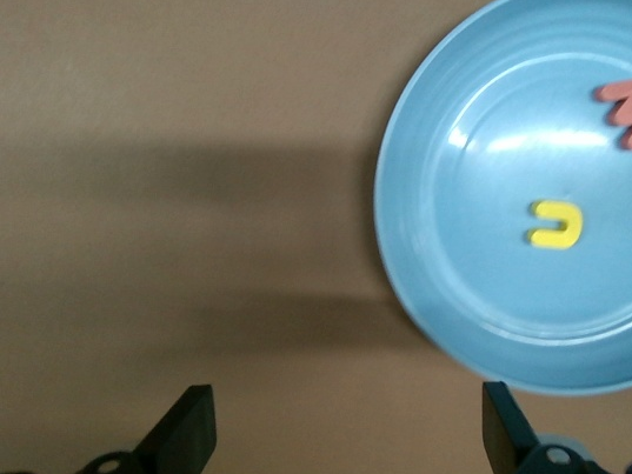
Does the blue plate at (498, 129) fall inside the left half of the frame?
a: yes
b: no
b
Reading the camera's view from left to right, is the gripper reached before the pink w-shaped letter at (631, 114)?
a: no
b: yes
b
